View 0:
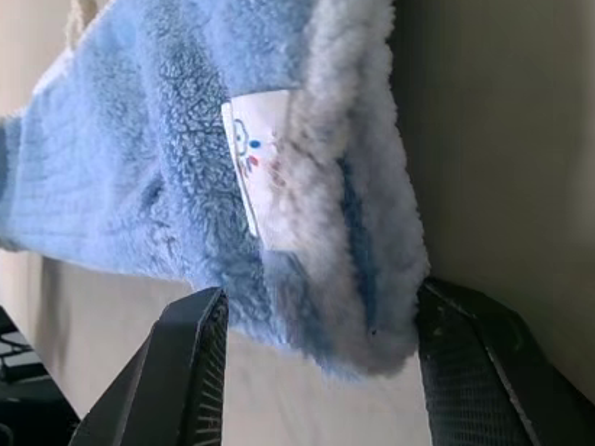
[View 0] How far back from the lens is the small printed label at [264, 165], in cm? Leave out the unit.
8.8
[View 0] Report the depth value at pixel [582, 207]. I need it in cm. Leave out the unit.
8.4
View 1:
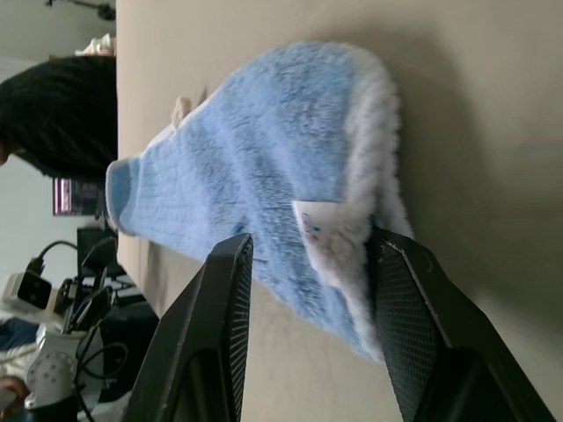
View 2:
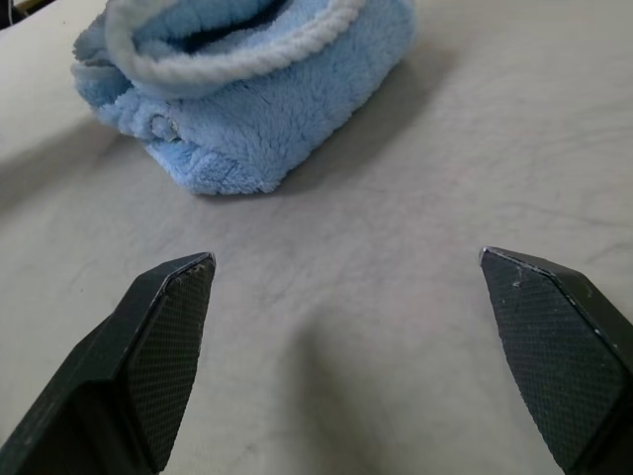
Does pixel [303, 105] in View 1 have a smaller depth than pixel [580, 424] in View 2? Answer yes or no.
no
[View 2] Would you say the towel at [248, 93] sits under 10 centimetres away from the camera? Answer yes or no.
no
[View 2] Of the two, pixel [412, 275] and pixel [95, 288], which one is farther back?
pixel [95, 288]
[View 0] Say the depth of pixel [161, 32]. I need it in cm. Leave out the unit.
12.5
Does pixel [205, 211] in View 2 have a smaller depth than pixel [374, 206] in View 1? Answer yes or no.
no
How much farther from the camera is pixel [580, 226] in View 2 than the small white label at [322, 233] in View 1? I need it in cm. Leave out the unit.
2.4
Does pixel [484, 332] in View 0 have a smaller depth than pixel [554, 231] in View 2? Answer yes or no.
yes
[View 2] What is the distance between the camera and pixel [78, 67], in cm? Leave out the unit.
19.1
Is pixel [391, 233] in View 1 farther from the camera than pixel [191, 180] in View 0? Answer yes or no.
no
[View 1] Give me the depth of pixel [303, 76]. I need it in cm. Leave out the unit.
9.9
